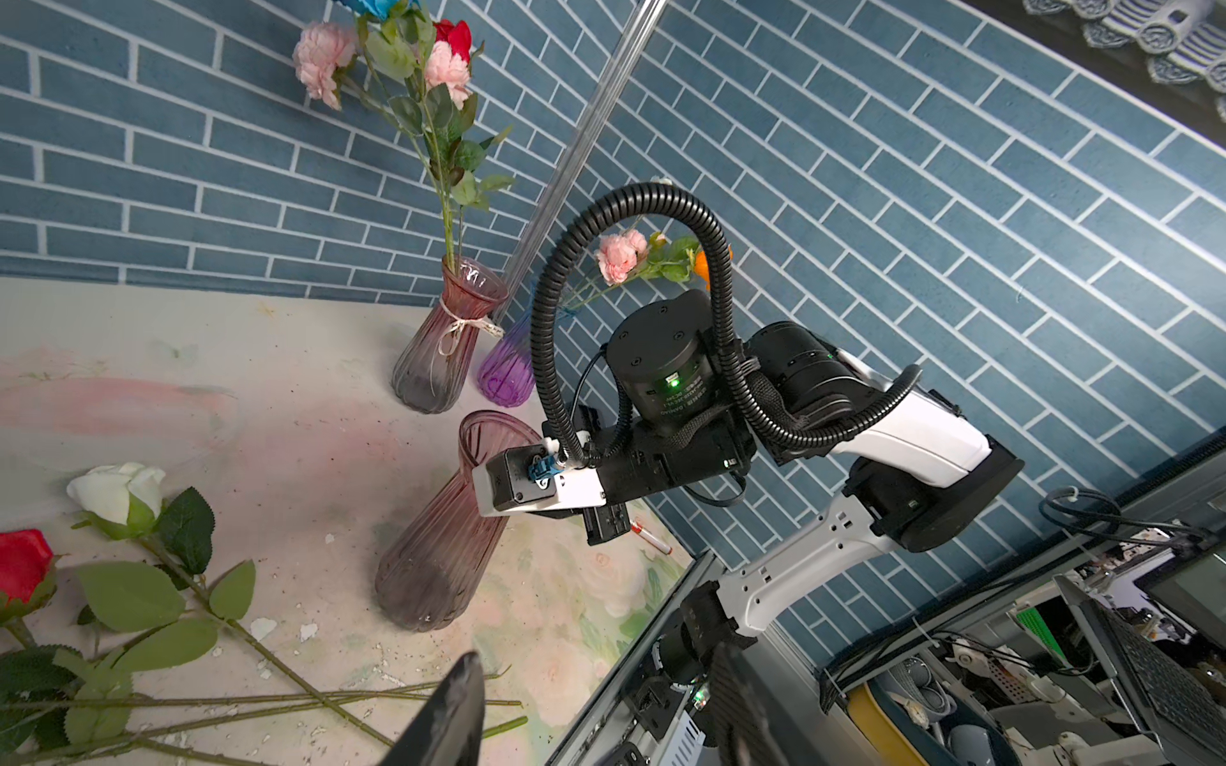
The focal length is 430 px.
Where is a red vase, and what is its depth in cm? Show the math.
Position in the image: (431, 365)
Edges: (413, 408), (484, 266)
Size in pixels = sqrt((484 - 413)^2 + (408 - 266)^2) = 159 px
True size: about 22.7 cm
Depth = focal length * true size / size in pixels = 430 * 22.7 / 159 = 61.4 cm
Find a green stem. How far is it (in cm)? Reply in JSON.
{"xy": [151, 540], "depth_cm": 36.5}
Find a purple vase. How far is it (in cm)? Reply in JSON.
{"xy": [504, 378], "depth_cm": 77.8}
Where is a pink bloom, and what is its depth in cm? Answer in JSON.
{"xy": [325, 49], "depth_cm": 43.0}
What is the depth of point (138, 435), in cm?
42.8
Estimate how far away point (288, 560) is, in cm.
43.1
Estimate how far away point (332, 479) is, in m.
0.516
